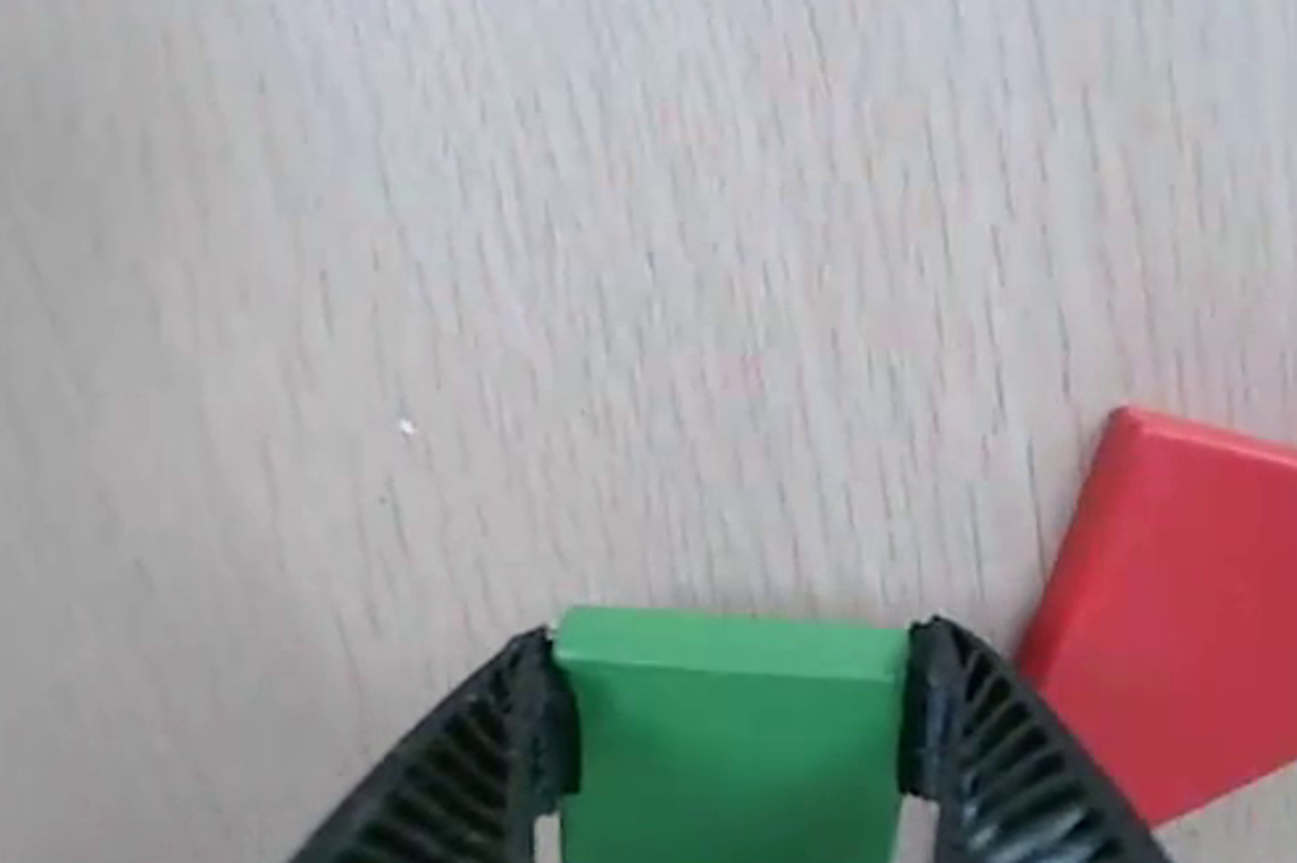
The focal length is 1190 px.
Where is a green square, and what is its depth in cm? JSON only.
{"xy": [730, 774], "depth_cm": 12.9}
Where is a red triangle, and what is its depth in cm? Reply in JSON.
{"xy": [1279, 606], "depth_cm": 14.4}
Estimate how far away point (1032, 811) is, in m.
0.10
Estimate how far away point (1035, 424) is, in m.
0.14
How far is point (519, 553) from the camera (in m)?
0.14
